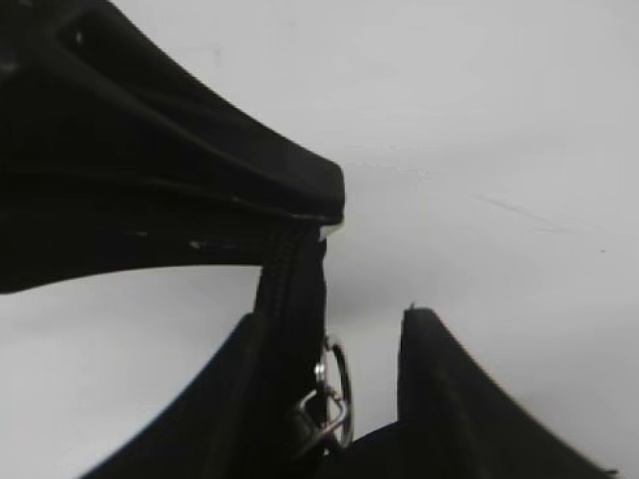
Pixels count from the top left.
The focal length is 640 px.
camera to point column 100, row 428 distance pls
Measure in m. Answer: Looks like 0.309 m.
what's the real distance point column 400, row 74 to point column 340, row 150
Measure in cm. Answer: Roughly 6.3 cm.
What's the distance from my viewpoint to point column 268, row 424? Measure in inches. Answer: About 4.2 in.
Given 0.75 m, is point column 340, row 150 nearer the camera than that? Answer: yes
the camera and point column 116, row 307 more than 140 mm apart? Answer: yes
